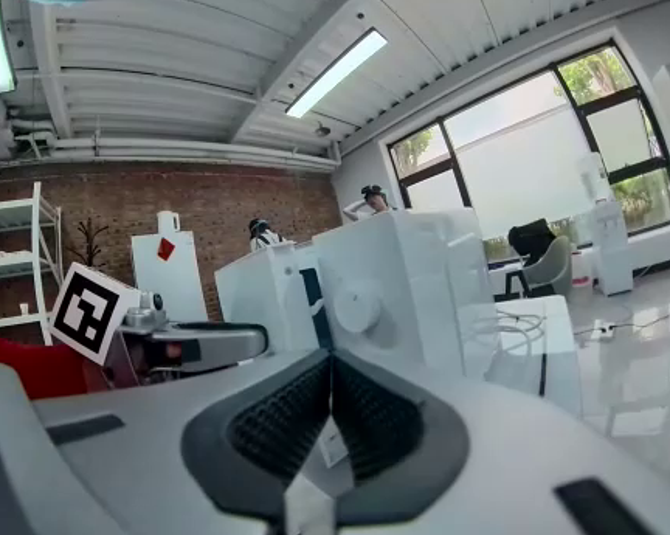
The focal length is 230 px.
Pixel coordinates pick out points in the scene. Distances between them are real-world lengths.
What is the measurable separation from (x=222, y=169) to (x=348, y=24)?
2021 mm

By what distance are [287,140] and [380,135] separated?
1.29m

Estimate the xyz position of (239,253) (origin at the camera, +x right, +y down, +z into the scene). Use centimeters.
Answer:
(-107.0, -14.2, 252.0)

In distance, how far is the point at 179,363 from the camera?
17.1 centimetres

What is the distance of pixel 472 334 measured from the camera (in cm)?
23.6

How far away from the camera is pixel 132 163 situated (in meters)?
1.79

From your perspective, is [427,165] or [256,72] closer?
[256,72]

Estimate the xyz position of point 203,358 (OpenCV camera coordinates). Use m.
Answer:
(-0.110, 0.080, 0.182)

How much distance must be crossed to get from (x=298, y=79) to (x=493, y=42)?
83.35 inches

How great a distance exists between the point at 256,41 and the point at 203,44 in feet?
1.37

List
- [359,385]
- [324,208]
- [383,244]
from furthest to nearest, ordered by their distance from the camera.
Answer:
[324,208]
[383,244]
[359,385]

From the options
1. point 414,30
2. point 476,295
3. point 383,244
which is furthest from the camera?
point 414,30

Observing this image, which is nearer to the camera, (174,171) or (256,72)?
(256,72)

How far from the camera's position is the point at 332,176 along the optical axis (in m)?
3.57

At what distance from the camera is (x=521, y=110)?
1852 mm

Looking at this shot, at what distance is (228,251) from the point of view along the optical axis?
2.44 metres

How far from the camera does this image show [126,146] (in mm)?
1552

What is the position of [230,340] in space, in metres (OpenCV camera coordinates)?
(-0.092, 0.066, 0.197)

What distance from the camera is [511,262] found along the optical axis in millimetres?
2450

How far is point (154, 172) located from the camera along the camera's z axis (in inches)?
76.57

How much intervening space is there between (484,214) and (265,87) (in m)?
2.75

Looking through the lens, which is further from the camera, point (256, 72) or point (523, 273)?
point (256, 72)

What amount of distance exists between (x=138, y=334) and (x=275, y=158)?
2.95m
